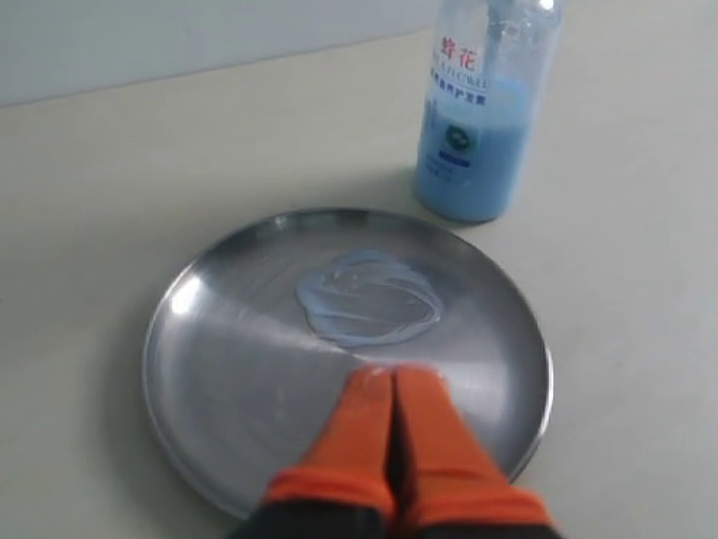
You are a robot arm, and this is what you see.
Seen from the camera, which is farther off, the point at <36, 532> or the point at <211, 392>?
the point at <211, 392>
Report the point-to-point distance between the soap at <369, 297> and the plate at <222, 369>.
11.4 cm
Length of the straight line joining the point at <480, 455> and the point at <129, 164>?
55.3 cm
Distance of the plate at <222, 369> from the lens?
45.4 cm
